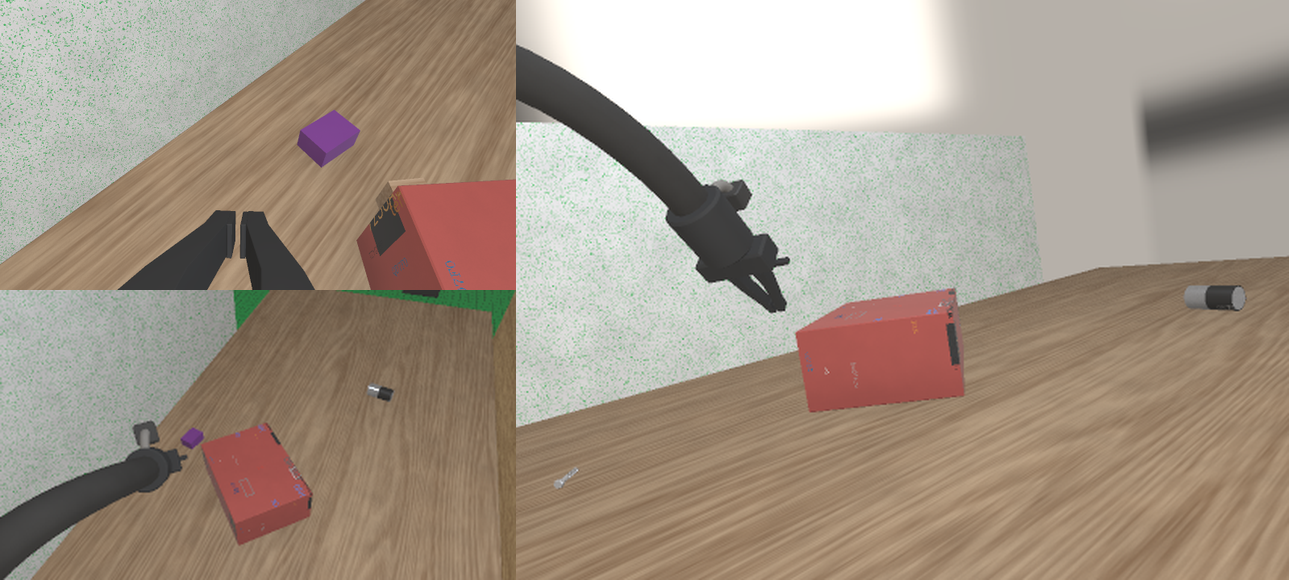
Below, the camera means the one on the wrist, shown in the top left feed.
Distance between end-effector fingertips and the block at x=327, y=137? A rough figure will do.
15 centimetres

